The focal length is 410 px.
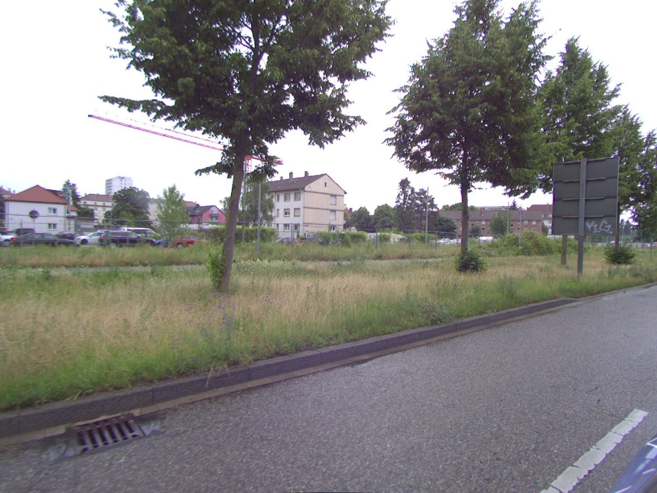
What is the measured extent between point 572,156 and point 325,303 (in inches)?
724

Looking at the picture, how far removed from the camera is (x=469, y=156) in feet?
51.4

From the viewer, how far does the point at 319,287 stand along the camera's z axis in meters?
8.93

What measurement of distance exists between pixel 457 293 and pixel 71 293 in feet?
25.7

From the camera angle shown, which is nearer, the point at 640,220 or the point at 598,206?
the point at 598,206

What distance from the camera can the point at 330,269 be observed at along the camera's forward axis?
14.6m

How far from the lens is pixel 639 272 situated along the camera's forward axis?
56.5 ft

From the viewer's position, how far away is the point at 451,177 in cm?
1568

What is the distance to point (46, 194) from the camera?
73.5m

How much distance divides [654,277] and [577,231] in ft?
11.8

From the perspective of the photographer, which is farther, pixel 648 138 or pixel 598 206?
pixel 648 138

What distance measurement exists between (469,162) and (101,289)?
42.7 ft

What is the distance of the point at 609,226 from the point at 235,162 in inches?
591

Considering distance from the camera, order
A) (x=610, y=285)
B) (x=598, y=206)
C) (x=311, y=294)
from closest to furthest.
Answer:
(x=311, y=294)
(x=610, y=285)
(x=598, y=206)

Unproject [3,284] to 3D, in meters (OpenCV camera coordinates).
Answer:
(-7.13, 0.81, 9.00)

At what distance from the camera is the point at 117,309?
6.66 m

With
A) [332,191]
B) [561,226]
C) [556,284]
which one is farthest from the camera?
[332,191]

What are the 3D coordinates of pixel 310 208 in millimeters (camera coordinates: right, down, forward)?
(-3201, -6465, 72918)

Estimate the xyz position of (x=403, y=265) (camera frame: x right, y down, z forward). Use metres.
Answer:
(3.21, 0.76, 17.35)

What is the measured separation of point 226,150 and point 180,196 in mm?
27081

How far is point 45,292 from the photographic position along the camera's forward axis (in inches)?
335

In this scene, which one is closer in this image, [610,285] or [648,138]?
[610,285]

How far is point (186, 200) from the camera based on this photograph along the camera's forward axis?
3595 centimetres
